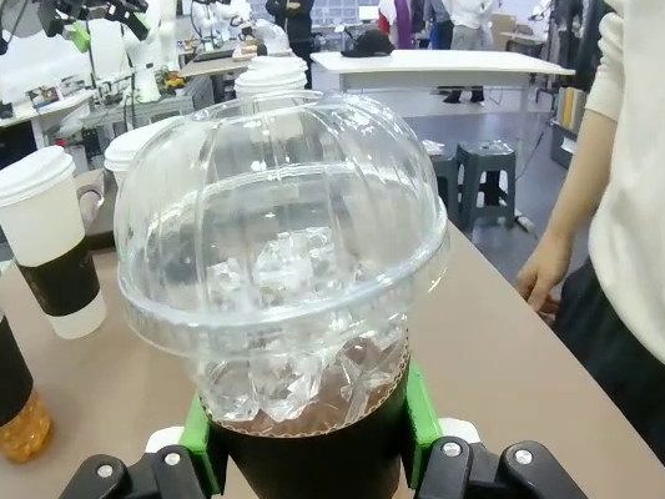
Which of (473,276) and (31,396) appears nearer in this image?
(31,396)

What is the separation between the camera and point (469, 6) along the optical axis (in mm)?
4216

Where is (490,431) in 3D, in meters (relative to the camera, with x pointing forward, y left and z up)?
(0.279, -0.108, -0.125)

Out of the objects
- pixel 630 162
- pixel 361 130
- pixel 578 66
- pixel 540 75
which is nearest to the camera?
pixel 361 130

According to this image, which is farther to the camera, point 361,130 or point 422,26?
point 422,26

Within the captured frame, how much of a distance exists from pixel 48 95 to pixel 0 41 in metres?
1.89

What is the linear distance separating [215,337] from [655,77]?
412 millimetres

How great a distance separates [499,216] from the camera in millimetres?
2347

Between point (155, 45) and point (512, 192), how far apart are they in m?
2.12

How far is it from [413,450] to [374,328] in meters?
0.04

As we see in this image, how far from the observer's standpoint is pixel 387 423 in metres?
0.11

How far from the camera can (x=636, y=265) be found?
361 mm

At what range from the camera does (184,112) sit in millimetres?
2101

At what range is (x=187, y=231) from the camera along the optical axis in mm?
87

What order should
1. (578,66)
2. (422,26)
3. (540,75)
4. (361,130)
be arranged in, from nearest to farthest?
(361,130) → (578,66) → (540,75) → (422,26)

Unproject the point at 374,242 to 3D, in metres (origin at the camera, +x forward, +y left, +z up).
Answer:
(0.088, -0.008, 0.001)

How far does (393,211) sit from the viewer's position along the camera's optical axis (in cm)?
9.0

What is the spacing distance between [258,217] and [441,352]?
11.72 inches

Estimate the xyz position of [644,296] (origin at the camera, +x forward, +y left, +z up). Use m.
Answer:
(0.349, -0.290, -0.043)

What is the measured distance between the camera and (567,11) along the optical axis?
3.35 m

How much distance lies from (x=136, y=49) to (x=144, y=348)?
2.12 metres

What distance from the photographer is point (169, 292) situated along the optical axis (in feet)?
0.28

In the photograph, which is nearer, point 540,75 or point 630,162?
point 630,162
